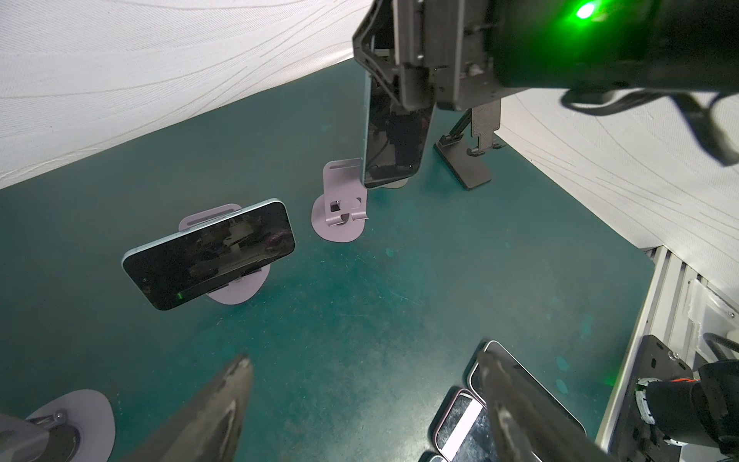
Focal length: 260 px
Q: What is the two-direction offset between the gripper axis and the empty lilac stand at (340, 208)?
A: left by 1.2 inches, down by 2.1 inches
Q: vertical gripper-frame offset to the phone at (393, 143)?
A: up by 1.6 inches
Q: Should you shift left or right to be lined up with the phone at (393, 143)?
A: right
